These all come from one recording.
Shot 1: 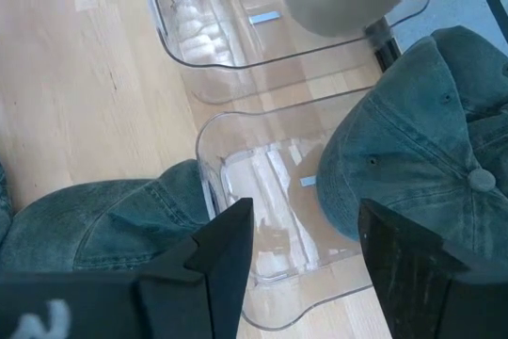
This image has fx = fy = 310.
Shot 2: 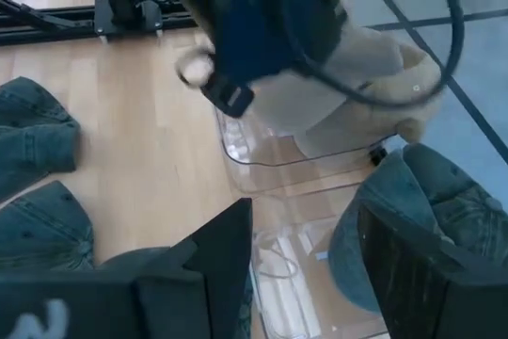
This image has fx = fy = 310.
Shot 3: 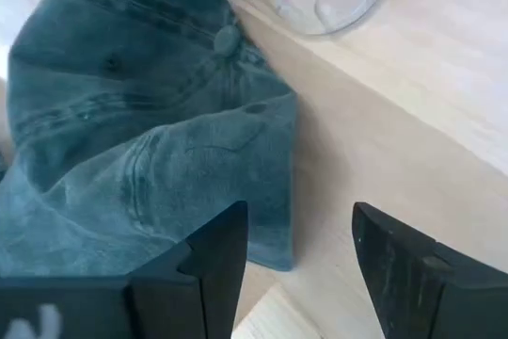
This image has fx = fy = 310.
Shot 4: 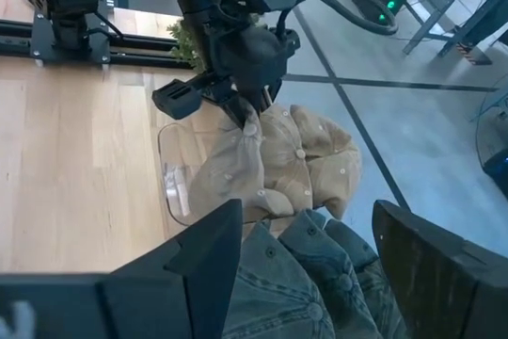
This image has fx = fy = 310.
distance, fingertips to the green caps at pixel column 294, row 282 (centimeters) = 21.6
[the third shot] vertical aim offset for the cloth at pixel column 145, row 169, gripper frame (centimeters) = up by 1.2
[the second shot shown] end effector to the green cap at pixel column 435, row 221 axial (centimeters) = 18.0
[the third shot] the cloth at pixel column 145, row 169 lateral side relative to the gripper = left
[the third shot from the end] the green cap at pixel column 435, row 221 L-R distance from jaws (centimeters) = right by 15.5
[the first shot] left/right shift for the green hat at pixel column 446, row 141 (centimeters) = right by 11.0
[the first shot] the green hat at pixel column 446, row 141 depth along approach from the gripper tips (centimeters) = 11.2
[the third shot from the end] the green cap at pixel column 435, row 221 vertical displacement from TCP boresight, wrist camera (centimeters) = down by 10.5
